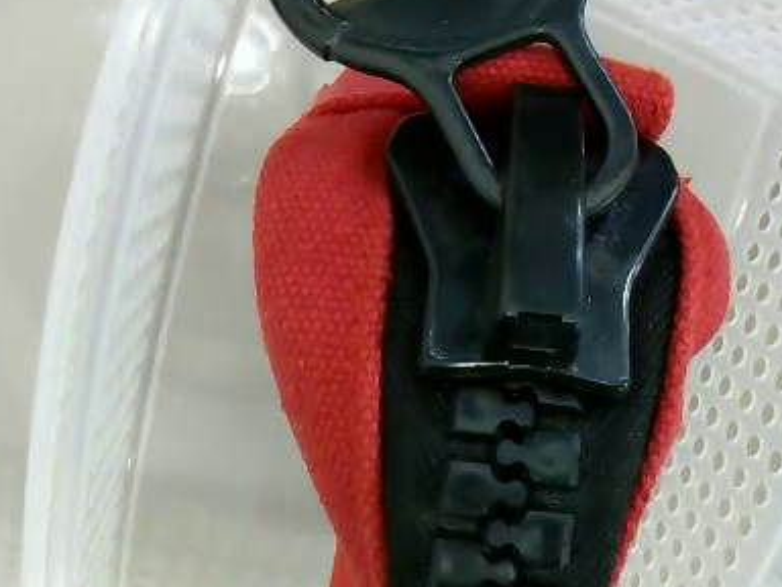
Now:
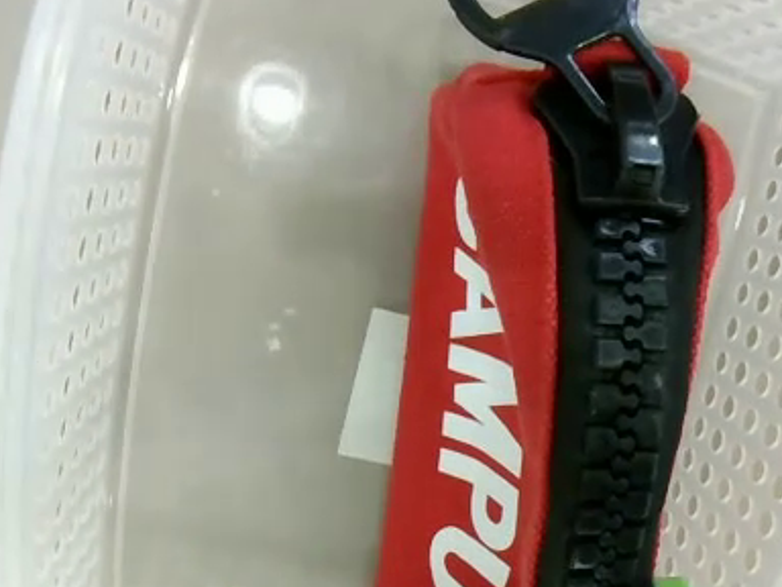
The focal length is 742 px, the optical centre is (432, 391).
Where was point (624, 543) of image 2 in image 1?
moved
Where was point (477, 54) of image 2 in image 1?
hidden
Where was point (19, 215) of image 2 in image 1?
[104, 174]
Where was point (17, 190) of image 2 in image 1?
[104, 149]
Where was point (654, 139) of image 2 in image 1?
moved
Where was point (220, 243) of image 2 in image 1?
hidden
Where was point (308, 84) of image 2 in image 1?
hidden
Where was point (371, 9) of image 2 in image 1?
out of view
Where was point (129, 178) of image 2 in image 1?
[181, 139]
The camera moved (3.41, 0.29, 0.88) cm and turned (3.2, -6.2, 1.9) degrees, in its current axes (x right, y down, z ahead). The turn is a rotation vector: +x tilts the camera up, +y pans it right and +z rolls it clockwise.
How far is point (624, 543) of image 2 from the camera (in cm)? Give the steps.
Match in image 1: it moved, so can't triangulate
Estimated depth ≈ 14.3 cm
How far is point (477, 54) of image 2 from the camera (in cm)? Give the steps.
Match in image 1: hidden, so can't triangulate
Estimated depth ≈ 20.5 cm
